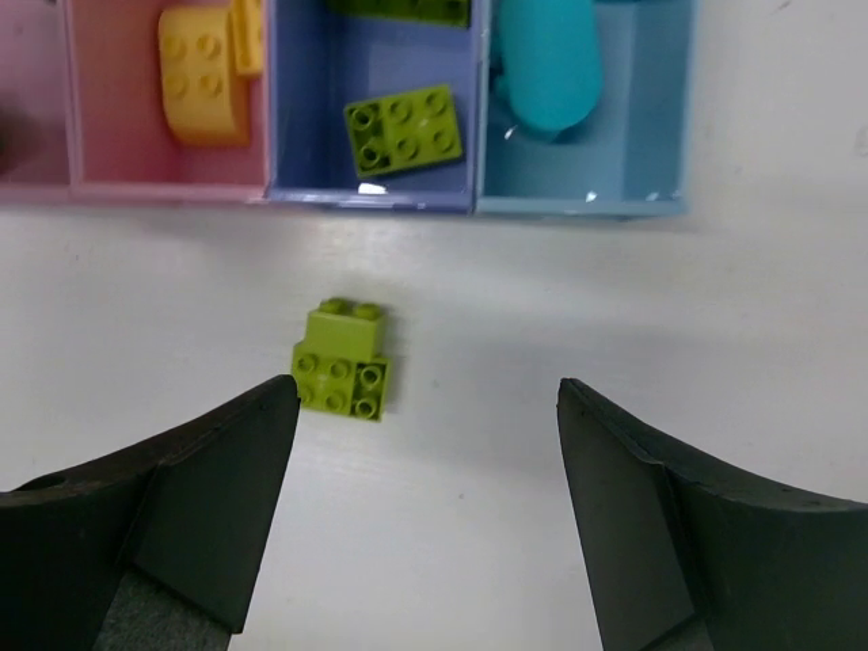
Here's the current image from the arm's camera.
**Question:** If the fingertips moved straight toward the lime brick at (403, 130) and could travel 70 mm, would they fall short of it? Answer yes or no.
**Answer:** yes

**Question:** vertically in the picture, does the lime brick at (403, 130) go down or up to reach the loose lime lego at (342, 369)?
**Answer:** down

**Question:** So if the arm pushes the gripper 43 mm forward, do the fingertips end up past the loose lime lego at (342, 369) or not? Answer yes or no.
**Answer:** no

